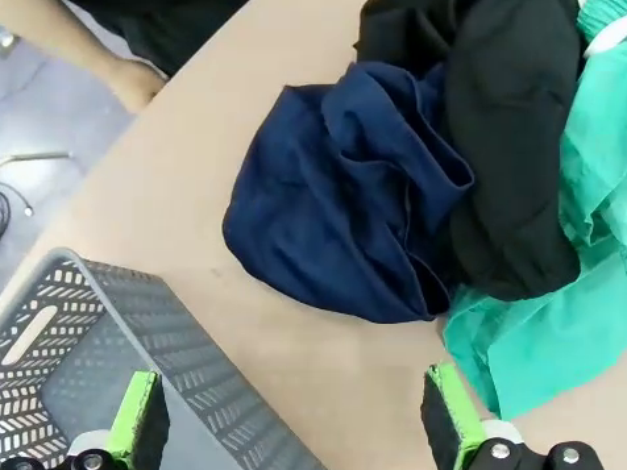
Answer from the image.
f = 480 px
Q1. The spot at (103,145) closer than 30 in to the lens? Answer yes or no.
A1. No.

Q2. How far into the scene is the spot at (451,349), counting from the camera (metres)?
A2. 0.358 m.

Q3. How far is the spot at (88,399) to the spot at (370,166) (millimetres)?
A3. Approximately 351 mm.

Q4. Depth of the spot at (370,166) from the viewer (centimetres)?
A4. Somewhere near 27.4 cm.

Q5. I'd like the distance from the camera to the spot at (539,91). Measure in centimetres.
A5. I'd say 22.9 cm.

